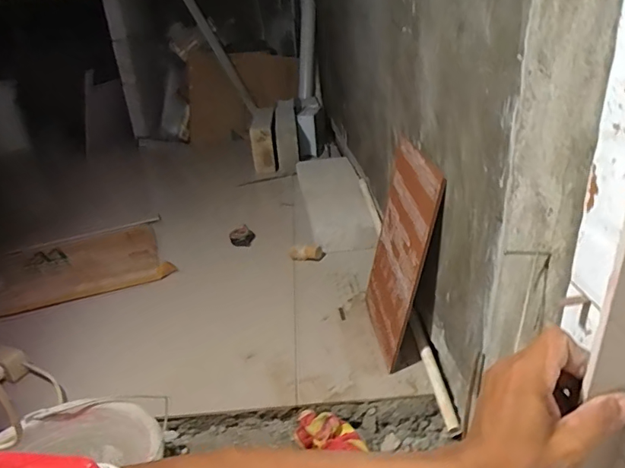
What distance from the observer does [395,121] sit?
106.3cm

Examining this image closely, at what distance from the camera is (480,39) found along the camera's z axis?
0.572 m

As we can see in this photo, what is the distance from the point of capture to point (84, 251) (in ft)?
4.913

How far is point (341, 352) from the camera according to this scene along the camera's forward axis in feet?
3.252

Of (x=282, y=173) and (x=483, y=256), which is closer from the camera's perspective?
(x=483, y=256)

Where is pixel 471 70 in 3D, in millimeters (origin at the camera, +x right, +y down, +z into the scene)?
(207, -214, 616)

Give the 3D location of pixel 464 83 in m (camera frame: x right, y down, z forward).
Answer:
(0.207, -0.205, 0.643)

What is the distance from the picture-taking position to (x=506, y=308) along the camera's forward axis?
0.582 m

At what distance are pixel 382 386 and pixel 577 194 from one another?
592 mm

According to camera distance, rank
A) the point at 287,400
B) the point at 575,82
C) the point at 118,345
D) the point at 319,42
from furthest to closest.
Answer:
the point at 319,42 > the point at 118,345 > the point at 287,400 > the point at 575,82

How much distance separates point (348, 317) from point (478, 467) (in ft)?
2.503

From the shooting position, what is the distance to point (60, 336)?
126.5 cm

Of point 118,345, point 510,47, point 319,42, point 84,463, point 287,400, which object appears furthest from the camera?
point 319,42

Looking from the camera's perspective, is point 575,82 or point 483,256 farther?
point 483,256

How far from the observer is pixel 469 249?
677mm

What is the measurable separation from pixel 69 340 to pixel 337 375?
78.2 cm

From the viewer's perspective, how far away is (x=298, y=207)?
1658 mm

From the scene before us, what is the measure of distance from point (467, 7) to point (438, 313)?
19.87 inches

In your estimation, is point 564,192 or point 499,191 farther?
point 499,191

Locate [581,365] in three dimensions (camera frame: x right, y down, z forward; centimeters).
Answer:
(19.7, 9.6, 34.5)

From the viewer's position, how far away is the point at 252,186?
6.600 feet

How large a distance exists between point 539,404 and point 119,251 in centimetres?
137.4

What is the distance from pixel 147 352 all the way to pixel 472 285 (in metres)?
0.978
